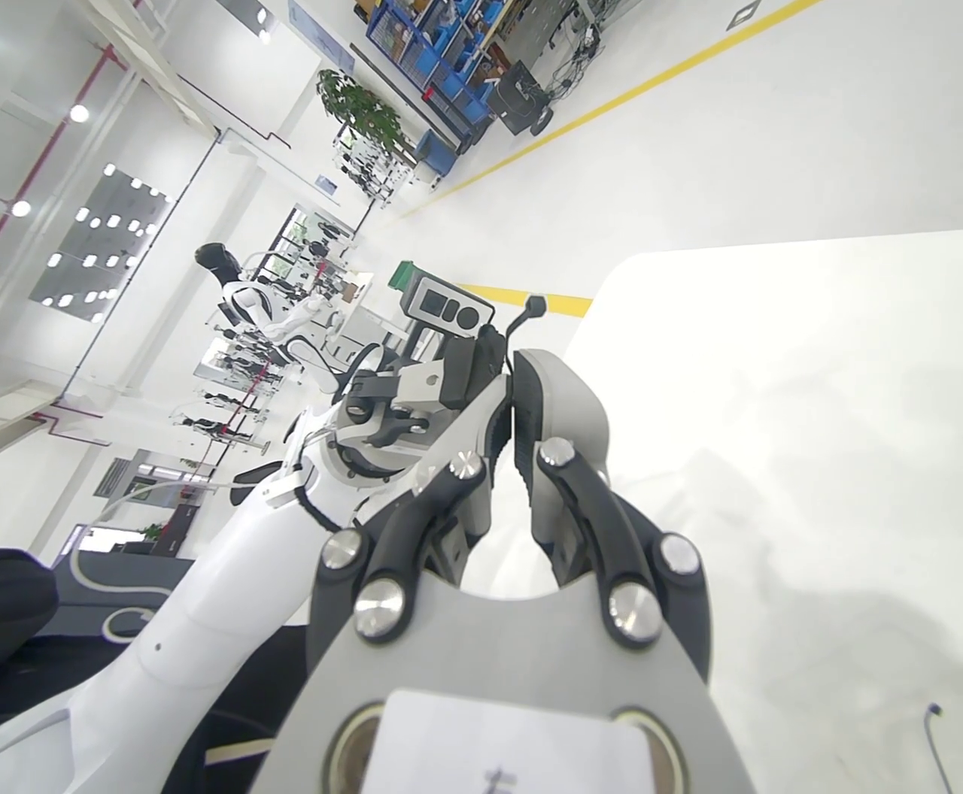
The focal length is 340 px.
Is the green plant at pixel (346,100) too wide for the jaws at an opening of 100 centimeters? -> no
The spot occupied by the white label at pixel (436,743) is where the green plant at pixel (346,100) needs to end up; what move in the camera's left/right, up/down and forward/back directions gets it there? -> 213.2 centimeters to the right; 359.5 centimeters down; 434.1 centimeters back
